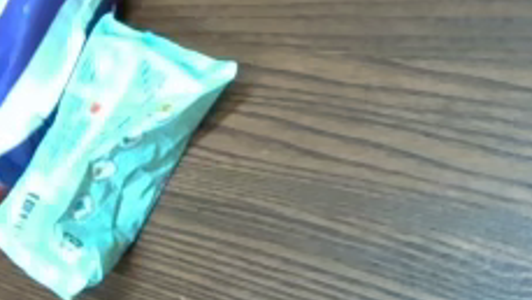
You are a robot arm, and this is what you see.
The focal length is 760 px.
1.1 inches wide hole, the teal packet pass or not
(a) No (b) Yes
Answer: (a) No
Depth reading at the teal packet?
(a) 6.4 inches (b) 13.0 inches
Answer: (b) 13.0 inches
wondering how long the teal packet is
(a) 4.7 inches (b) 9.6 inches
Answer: (a) 4.7 inches
